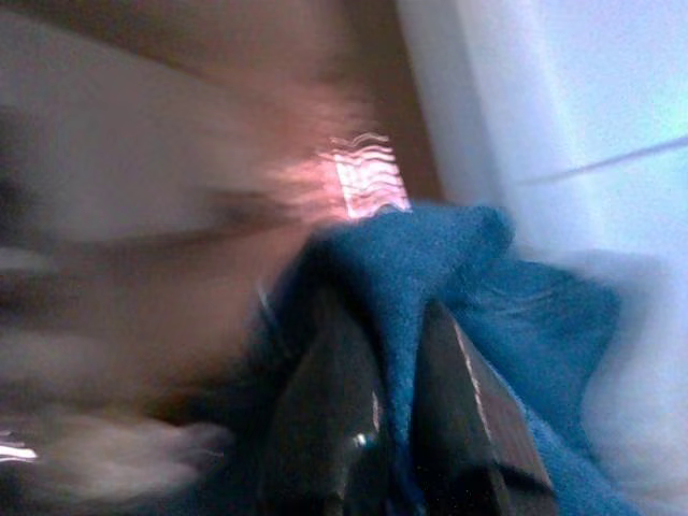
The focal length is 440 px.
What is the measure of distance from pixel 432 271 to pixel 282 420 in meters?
0.041

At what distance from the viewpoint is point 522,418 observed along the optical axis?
64 millimetres

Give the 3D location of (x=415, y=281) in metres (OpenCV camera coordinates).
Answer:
(0.012, 0.004, 0.080)

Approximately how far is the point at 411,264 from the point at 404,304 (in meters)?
0.013

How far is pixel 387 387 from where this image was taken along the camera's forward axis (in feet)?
0.218

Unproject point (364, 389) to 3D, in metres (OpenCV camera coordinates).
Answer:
(0.003, 0.019, 0.063)

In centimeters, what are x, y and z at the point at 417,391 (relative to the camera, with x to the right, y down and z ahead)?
(1.1, 2.0, 6.6)

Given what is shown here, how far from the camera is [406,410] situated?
6.6cm

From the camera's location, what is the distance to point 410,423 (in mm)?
66

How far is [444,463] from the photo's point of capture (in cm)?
6.0

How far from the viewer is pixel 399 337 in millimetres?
70

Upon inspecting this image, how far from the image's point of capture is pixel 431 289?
82 millimetres

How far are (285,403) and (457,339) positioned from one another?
2.8 cm

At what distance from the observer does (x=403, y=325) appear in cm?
7.2

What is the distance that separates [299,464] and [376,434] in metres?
0.011

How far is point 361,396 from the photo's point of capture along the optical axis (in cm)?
6.2
